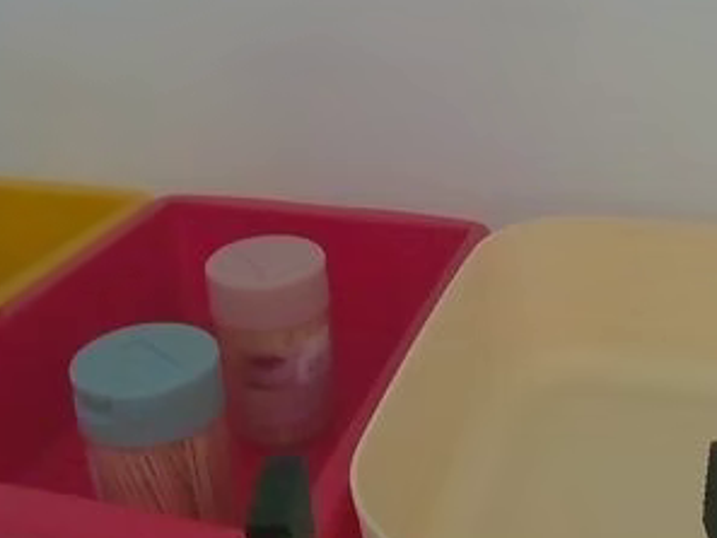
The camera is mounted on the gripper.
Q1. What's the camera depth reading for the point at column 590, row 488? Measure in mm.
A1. about 387 millimetres

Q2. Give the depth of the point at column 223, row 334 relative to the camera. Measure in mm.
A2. about 390 millimetres

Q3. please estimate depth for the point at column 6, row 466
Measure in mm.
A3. about 403 millimetres

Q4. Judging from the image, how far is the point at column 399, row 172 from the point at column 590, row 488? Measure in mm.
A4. about 208 millimetres

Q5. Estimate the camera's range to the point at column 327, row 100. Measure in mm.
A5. about 514 millimetres

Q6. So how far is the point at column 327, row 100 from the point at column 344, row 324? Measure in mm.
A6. about 124 millimetres

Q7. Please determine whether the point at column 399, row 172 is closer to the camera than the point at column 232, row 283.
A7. no

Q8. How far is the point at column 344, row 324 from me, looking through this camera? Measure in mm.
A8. about 478 millimetres

